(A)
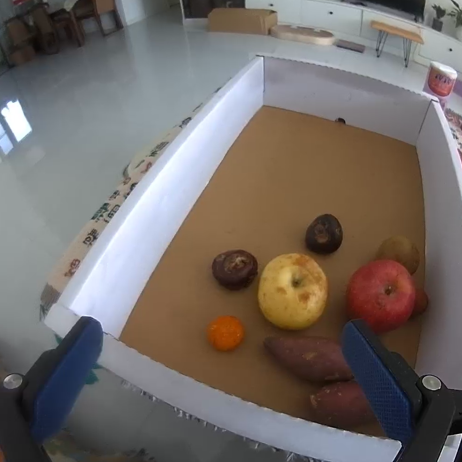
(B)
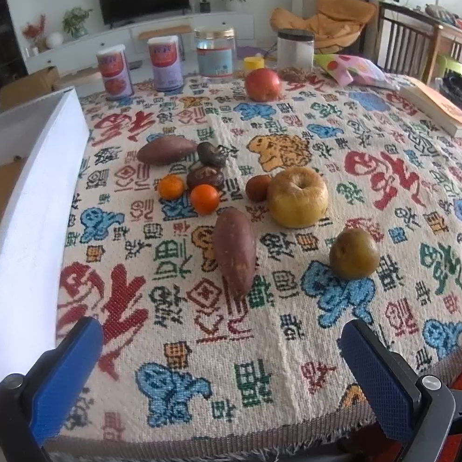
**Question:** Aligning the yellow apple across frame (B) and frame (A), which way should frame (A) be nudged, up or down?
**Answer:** up

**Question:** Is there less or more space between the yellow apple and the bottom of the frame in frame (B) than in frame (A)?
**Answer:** more

